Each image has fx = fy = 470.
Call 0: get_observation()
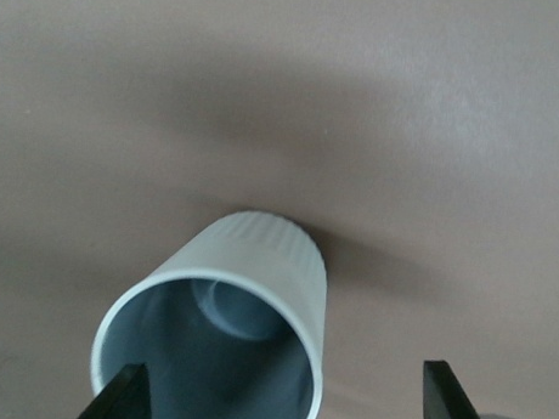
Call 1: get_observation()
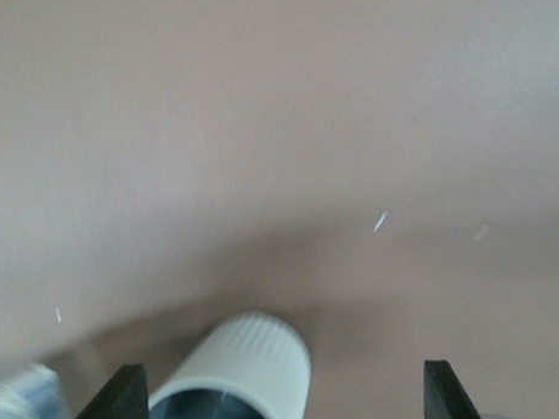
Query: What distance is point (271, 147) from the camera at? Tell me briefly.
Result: It's roughly 31.1 cm from the lens.
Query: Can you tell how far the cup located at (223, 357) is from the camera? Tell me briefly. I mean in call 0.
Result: It's roughly 23.8 cm from the lens.
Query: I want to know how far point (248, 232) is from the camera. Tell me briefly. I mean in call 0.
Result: 21.3 cm.
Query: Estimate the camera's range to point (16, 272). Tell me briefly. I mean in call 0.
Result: Roughly 27.4 cm.
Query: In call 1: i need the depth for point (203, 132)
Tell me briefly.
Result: Its depth is about 31.9 cm.
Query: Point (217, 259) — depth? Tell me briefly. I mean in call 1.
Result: Maybe 32.8 cm.
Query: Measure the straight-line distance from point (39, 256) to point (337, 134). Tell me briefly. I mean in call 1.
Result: roughly 23.1 cm
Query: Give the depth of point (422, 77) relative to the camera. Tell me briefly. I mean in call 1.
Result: About 28.7 cm from the camera.
